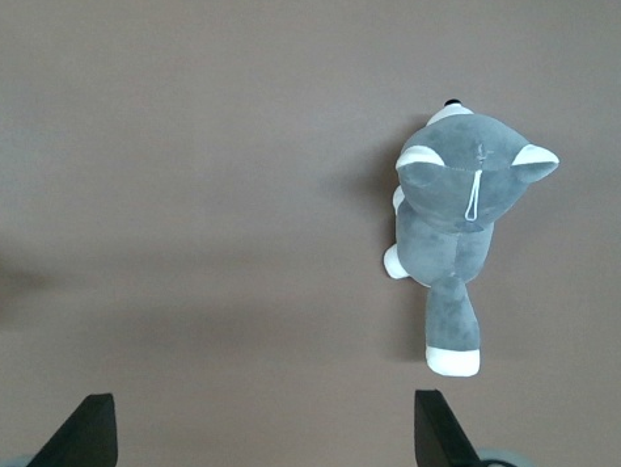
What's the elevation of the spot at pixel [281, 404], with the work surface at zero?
0.0 centimetres

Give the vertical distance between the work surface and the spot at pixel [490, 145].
15.7 centimetres

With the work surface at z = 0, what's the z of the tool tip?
44.0 centimetres

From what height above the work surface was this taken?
60.0 centimetres

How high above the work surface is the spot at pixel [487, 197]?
14.7 centimetres

